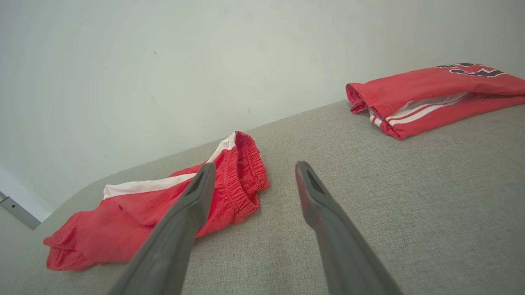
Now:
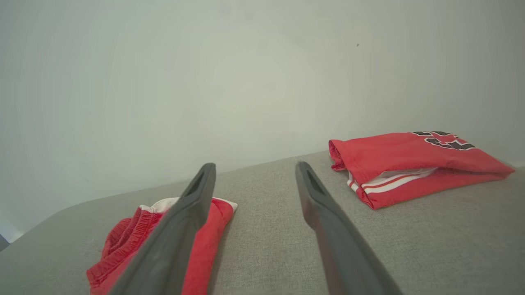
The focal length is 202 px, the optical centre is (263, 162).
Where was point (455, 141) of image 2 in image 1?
[482, 69]
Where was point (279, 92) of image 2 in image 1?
[288, 45]
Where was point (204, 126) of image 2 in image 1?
[213, 90]
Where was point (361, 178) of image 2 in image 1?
[384, 110]
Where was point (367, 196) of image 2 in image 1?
[392, 129]
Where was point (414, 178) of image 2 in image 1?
[441, 106]
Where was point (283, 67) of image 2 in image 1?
[290, 16]
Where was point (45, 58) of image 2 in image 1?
[46, 34]
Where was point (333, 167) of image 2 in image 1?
[352, 110]
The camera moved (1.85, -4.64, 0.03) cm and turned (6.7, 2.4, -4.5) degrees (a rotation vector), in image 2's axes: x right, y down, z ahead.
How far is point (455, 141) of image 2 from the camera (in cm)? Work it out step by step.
Same point in image 1: (482, 69)
Lens distortion: too large to triangulate
Estimated depth ≈ 32.3 cm
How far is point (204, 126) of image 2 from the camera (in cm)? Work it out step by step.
Same point in image 1: (213, 90)
Lens distortion: small
Corrected for the turn = (213, 90) rotated by (-6.7, -2.4, 4.5) degrees = (211, 111)
Disparity in y = 111 - 126 = -15 px
Pixels from centre = 111 - 162 = -51 px
Depth = (focal length · move down - pixels from centre · move ahead) / disparity = (202 · (-4.64) - (-51) · 0.03) / (-15) = (-937.28 - (-1.53)) / (-15) = -935.75 / (-15) = 62.4 cm
